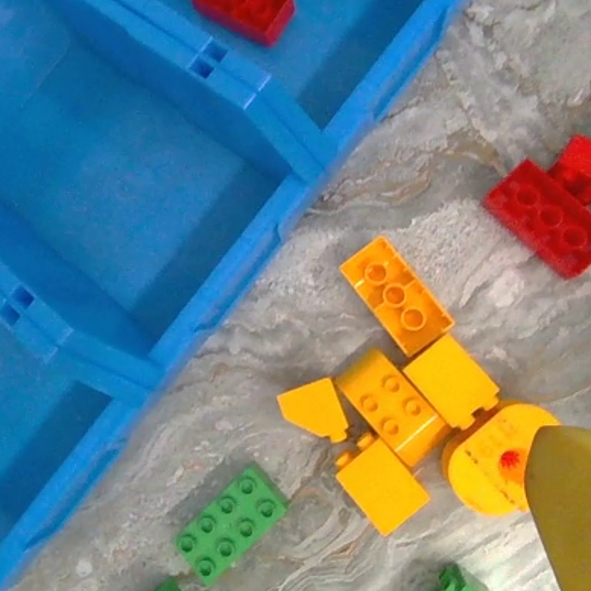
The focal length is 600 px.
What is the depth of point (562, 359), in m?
0.330
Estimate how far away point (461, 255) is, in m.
0.353
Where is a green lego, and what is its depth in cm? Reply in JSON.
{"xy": [233, 526], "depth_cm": 33.6}
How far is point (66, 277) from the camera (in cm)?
36.4
